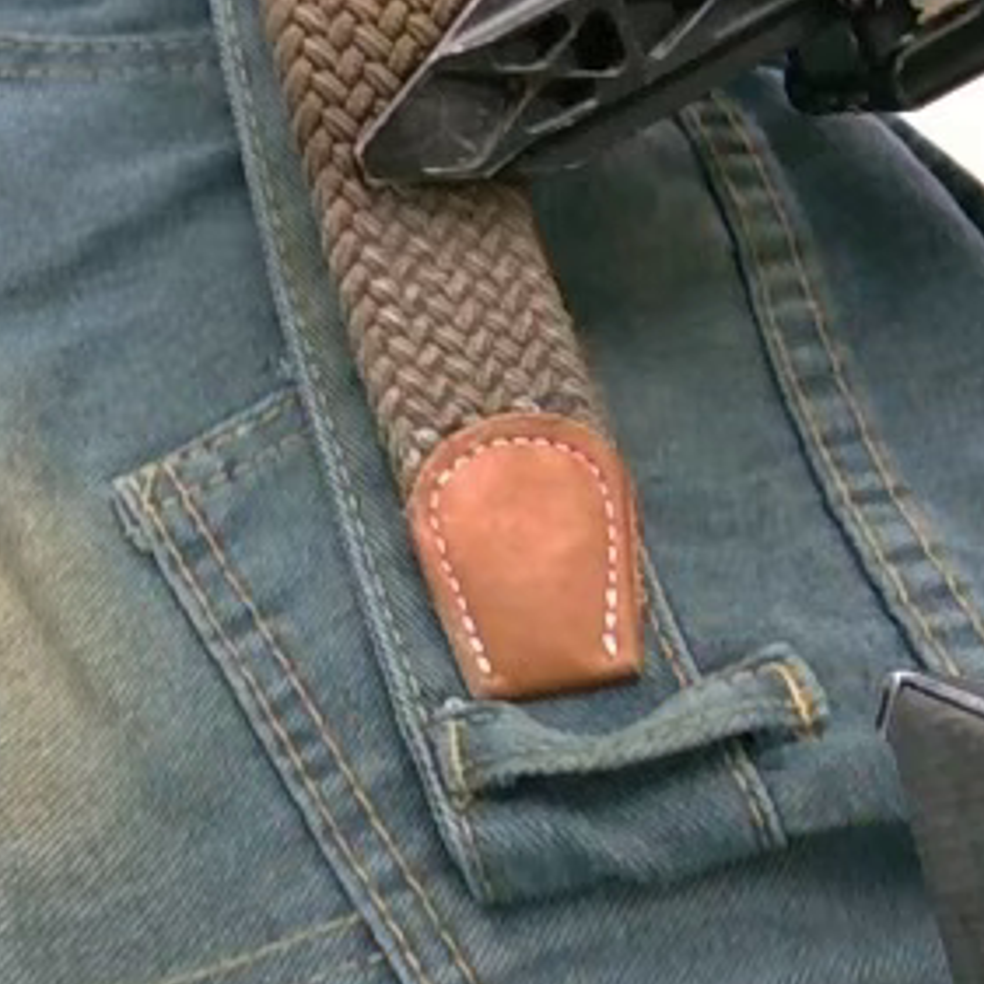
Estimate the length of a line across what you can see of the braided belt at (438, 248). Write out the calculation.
Actual size ≈ 2.8 cm
Opposite edges: (332, 278), (535, 222)
Size in pixels = √((535 − 332)² + (278 − 222)²) = 211 px
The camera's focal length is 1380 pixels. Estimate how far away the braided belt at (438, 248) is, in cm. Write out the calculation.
Distance from the camera = focal length × actual size ÷ size in pixels = 1380 × 2.8 ÷ 211 = 18.3 cm
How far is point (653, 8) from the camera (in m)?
0.170
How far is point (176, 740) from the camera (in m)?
0.159
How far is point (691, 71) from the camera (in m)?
0.174
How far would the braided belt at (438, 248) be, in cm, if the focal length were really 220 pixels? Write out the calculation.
Distance from the camera = focal length × actual size ÷ size in pixels = 220 × 2.8 ÷ 211 = 2.9 cm
